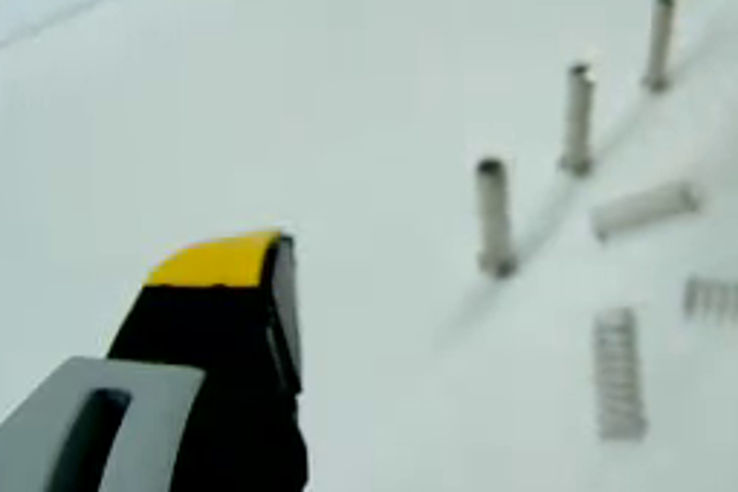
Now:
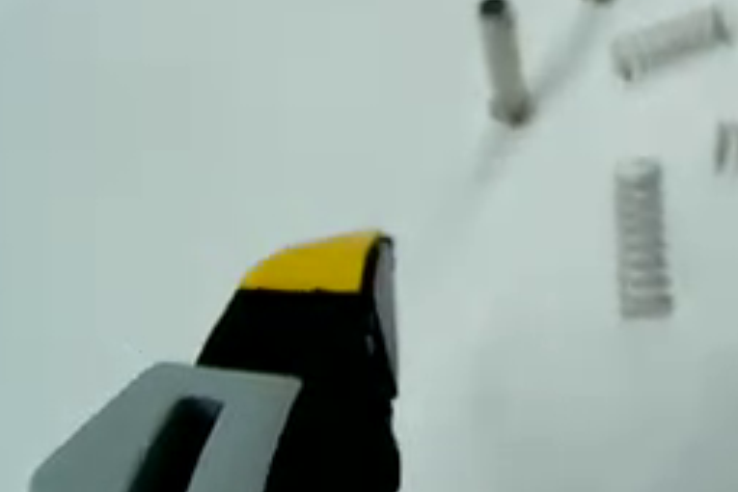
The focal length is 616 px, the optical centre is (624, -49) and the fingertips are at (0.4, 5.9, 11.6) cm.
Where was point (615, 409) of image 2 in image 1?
out of view
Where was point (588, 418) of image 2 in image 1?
out of view
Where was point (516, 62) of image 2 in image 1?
[506, 219]
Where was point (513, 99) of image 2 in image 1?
[501, 254]
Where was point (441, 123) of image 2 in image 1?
[431, 272]
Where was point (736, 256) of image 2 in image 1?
[703, 391]
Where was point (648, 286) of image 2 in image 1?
[625, 415]
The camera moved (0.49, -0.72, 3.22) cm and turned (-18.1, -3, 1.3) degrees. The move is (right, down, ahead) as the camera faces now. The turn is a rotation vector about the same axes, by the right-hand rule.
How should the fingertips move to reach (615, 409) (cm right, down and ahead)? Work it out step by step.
Match in image 1: out of view, so can't triangulate
Depth by eye ≈ 14.5 cm
Right of the camera ≈ -0.3 cm
Down from the camera ≈ 13.5 cm
Offset = (right, down, depth) - fingertips = (-0.3, 13.5, 14.5) - (0.4, 5.9, 11.6) = (-0.7, 7.6, 2.9) cm
Between the fingers? no
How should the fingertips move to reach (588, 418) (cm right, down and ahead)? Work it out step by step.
Match in image 1: out of view, so can't triangulate
Depth by eye ≈ 14.2 cm
Right of the camera ≈ -1.0 cm
Down from the camera ≈ 13.7 cm
Offset = (right, down, depth) - fingertips = (-1.0, 13.7, 14.2) - (0.4, 5.9, 11.6) = (-1.4, 7.8, 2.6) cm
Between the fingers? no
